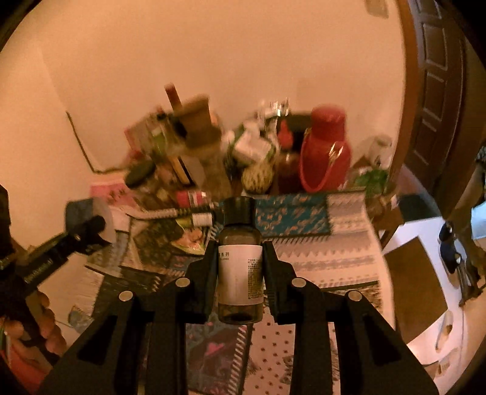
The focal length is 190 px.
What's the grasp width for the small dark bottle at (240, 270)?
2.4 centimetres
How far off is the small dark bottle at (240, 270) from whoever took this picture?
9.7 centimetres
